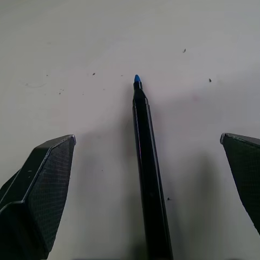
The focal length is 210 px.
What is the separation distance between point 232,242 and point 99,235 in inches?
2.14

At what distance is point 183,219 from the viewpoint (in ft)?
0.316

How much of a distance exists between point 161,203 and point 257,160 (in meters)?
0.039

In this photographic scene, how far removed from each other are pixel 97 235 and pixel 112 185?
2.3cm

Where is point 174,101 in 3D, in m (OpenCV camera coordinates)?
(0.025, -0.016, 0.125)

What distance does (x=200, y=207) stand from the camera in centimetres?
9.8

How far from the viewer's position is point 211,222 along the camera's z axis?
0.094 metres

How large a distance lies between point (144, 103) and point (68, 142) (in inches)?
1.80

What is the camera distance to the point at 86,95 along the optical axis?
129mm

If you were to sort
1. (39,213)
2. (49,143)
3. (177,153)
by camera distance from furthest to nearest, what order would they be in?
(177,153), (49,143), (39,213)

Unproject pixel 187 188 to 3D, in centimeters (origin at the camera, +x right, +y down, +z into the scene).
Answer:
(2.7, 2.8, 10.2)

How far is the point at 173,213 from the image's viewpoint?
9.8 centimetres

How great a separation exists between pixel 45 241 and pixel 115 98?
0.084 metres

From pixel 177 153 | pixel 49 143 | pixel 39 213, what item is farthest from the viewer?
pixel 177 153

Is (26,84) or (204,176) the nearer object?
(204,176)

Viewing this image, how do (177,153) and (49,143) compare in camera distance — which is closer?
(49,143)

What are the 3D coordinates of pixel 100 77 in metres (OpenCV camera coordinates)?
(-0.019, -0.033, 0.135)

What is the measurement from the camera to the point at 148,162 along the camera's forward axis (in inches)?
3.86

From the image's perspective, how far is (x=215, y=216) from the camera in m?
0.094

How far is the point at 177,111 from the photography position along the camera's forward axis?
0.400 ft

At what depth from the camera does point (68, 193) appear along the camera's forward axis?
9.7 cm

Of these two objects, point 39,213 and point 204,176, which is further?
point 204,176

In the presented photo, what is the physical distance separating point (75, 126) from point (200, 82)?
0.258 ft
